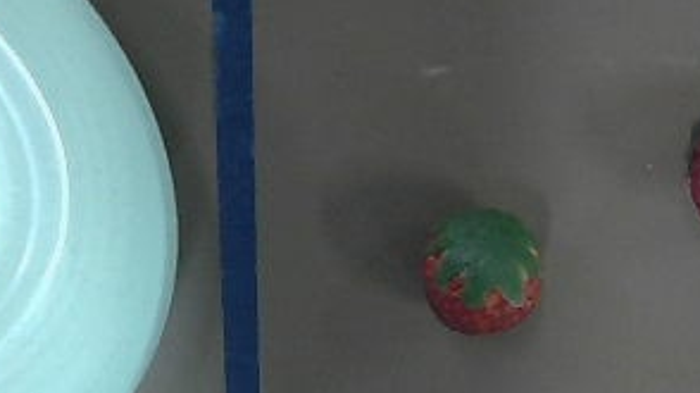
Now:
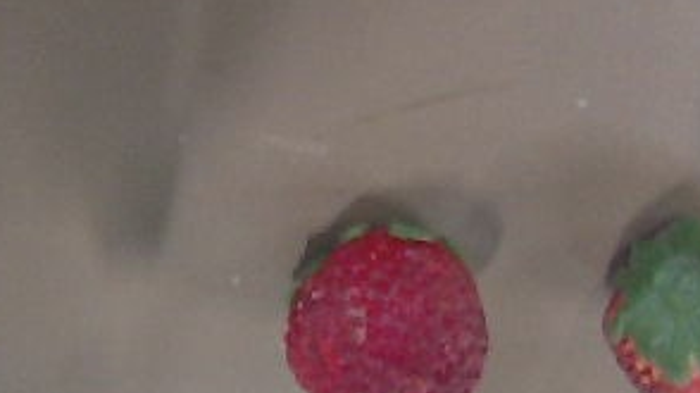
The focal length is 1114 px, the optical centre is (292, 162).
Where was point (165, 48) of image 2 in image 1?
[596, 2]
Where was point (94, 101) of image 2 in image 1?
[558, 41]
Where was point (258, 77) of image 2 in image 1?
[649, 14]
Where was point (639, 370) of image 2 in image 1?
out of view
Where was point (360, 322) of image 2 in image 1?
out of view
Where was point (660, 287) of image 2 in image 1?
out of view
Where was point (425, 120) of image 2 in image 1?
out of view
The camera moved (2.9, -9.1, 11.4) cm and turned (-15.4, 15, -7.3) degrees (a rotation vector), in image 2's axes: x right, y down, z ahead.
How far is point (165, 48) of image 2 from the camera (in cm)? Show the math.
Match in image 1: (596, 2)
Lens distortion: small
Without the rotation = (596, 2) rotated by (15.4, -15, 7.3) degrees = (345, -288)
Disparity in y = -288 - 48 = -336 px
Pixels from centre = -288 - 162 = -450 px
Depth = (focal length · move down - pixels from centre · move ahead) / disparity = (1114 · (-9.1) - (-450) · 11.4) / (-336) = (-10137.4 - (-5130)) / (-336) = -5007.4 / (-336) = 14.9 cm
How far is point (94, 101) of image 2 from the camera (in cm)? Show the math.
Match in image 1: (558, 41)
Lens distortion: small
Without the rotation = (558, 41) rotated by (15.4, -15, 7.3) degrees = (301, -253)
Disparity in y = -253 - 101 = -354 px
Pixels from centre = -253 - 162 = -415 px
Depth = (focal length · move down - pixels from centre · move ahead) / disparity = (1114 · (-9.1) - (-415) · 11.4) / (-354) = (-10137.4 - (-4731)) / (-354) = -5406.4 / (-354) = 15.3 cm
